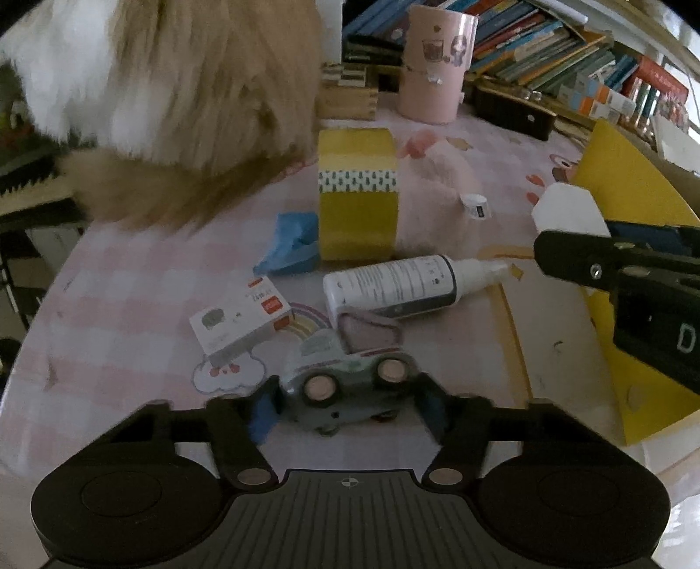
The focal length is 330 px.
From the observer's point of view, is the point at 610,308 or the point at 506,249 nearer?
the point at 610,308

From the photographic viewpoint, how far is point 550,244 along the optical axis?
0.111 m

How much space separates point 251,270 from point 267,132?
11.7 cm

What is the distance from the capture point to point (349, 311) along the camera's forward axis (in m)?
0.149

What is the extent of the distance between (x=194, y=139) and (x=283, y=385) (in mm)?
198

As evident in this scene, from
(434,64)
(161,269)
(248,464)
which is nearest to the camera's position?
(248,464)

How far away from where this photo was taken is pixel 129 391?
157 mm

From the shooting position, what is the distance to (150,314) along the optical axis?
19.1 centimetres

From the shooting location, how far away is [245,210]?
0.254 metres

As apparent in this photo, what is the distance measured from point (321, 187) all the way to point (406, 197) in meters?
0.046

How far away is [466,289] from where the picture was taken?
0.614ft

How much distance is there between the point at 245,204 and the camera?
25.8 centimetres

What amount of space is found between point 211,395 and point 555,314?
23.0 centimetres

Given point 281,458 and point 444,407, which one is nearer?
point 444,407

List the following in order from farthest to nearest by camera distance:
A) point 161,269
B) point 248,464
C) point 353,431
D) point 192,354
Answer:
point 161,269 > point 192,354 > point 353,431 > point 248,464

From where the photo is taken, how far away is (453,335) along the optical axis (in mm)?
191

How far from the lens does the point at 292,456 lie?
5.76 inches

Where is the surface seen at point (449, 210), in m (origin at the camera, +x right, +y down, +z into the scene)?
(0.054, -0.051, 0.172)

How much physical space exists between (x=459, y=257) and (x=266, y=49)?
0.214m

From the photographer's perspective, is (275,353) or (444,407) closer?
(444,407)

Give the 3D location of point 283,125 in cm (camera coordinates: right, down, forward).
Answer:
(-5.7, -14.7, 24.0)

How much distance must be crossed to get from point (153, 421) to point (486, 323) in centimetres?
18.7

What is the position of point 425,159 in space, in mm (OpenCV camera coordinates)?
(41, -79, 167)
